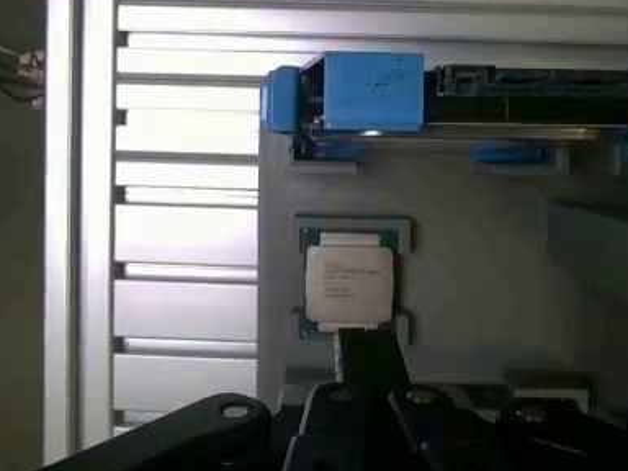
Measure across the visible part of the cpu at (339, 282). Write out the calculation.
Physical size ≈ 4.4 cm
Opposite edges: (305, 282), (394, 282)
Size in pixels = 394 - 305 = 89 px
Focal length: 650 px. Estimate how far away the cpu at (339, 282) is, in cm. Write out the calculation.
Distance from the camera = focal length * physical size / size in pixels = 650 * 4.4 / 89 = 32.1 cm
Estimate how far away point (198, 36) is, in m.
0.330
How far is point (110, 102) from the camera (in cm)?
33.1
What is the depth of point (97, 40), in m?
0.330
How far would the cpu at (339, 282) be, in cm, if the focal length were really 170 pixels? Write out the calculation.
Distance from the camera = focal length * physical size / size in pixels = 170 * 4.4 / 89 = 8.4 cm
